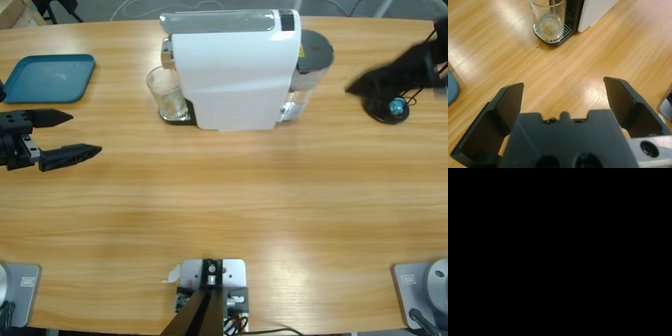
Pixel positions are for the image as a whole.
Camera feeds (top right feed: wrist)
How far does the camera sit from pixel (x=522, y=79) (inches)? 10.0 inches
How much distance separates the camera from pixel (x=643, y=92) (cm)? 26.1 centimetres
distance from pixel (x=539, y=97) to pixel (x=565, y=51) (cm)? 13.9 centimetres
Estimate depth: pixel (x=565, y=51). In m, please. 0.276 metres
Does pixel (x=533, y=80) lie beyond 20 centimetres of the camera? Yes
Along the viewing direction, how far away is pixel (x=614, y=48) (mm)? 285 millimetres
